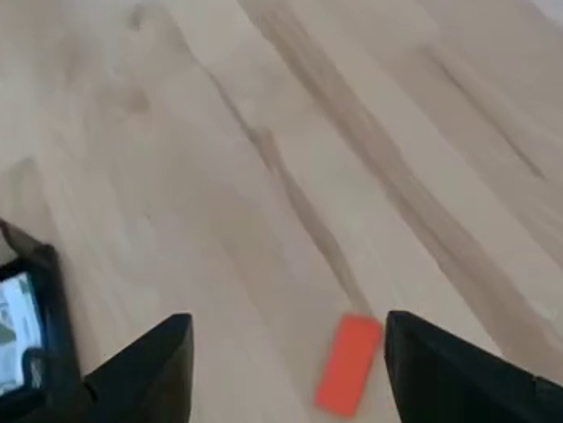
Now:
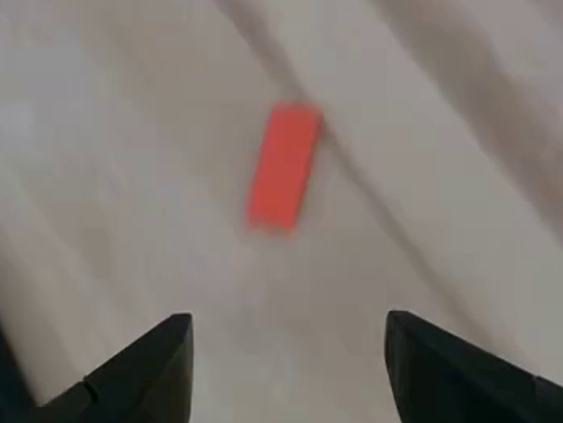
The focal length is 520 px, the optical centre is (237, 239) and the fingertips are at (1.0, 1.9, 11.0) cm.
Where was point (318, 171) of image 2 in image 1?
[375, 371]
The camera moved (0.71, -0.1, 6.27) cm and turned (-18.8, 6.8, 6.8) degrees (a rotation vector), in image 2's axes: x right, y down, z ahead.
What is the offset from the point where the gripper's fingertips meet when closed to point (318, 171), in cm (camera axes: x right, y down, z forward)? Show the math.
Match in image 1: (375, 371)
Lens distortion: small, but the point shifts too little to triangulate reliably
Depth by eye ≈ 20.8 cm
Right of the camera = (x − centre x) × depth / focal length = (318 − 237) × 20.8 / 520 = 3.2 cm
Down from the camera = (y − centre y) × depth / focal length = (171 − 239) × 20.8 / 520 = -2.7 cm
Offset = (right, down, depth) − fingertips = (3.2, -2.7, 20.8) − (1.0, 1.9, 11.0) = (2.2, -4.6, 9.8) cm
Would closing now pinch that exact spot? no
